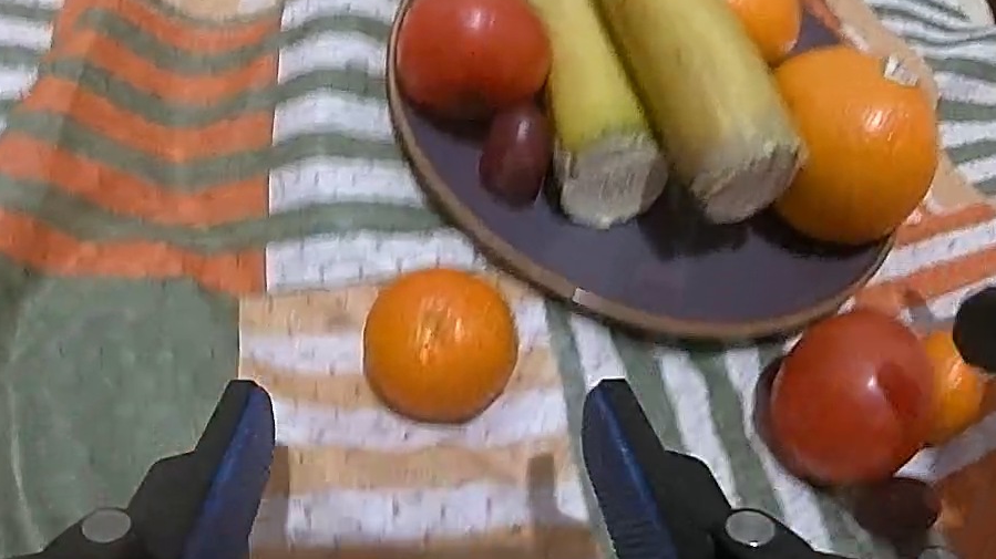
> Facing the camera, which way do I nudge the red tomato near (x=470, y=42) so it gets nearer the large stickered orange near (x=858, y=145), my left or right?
left
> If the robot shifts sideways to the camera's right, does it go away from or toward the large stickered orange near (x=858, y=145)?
toward
